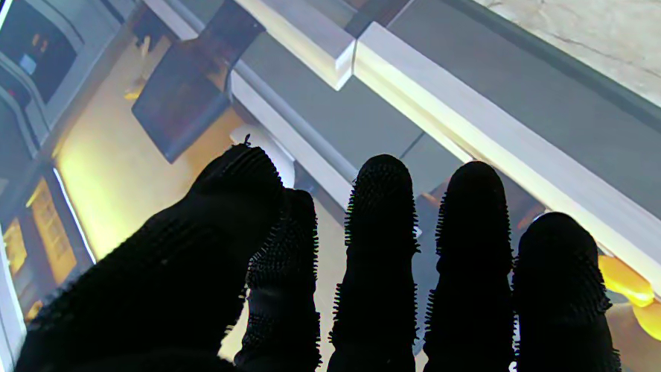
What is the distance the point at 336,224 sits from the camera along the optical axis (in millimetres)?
487

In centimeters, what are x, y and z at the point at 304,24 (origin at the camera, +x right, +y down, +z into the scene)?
(-3.5, -22.4, 59.9)

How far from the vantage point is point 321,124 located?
0.541 metres

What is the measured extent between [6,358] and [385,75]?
0.814 m

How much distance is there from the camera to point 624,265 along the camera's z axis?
0.336 meters

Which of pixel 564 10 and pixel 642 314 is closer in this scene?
pixel 642 314

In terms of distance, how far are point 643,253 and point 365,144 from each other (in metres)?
0.308

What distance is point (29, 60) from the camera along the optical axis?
0.968 m

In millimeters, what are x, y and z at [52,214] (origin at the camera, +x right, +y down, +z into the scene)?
(-509, 55, 795)

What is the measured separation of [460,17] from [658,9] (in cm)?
25.4

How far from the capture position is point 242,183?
0.262 ft

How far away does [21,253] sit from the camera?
81.5 centimetres

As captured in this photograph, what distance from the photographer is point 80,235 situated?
0.733 meters

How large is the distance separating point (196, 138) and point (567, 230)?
0.613 meters

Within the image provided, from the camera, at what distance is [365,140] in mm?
503

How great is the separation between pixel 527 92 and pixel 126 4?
0.756 metres

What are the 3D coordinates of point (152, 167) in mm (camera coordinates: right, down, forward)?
(-280, -27, 680)

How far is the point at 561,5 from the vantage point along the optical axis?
1.145 ft

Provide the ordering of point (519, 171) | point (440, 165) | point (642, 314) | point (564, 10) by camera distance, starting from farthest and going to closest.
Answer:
point (440, 165) → point (519, 171) → point (564, 10) → point (642, 314)

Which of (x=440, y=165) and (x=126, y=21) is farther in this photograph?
(x=126, y=21)

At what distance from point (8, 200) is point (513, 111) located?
98.0 centimetres

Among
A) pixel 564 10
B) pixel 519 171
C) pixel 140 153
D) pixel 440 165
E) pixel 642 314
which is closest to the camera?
pixel 642 314

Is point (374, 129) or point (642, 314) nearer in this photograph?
point (642, 314)
